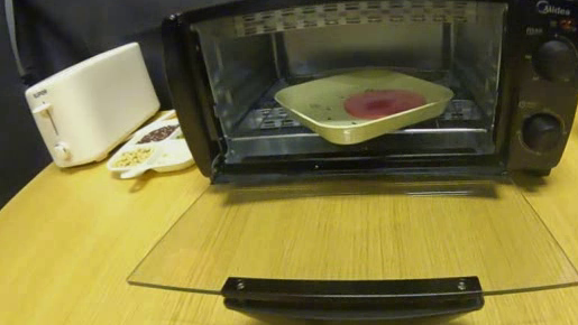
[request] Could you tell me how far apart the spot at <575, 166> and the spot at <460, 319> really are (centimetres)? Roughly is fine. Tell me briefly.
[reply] Going straight from the spot at <575, 166> to the spot at <460, 319> covers 23 cm.
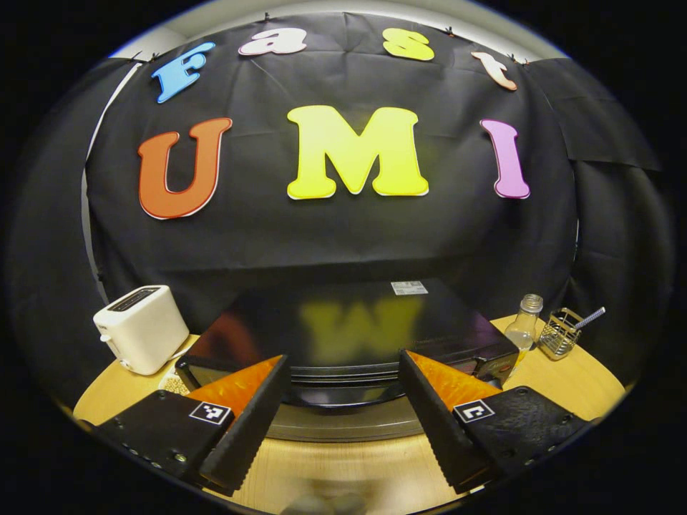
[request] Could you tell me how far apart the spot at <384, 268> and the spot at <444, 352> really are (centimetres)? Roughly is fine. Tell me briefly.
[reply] Going straight from the spot at <384, 268> to the spot at <444, 352> covers 36 cm.
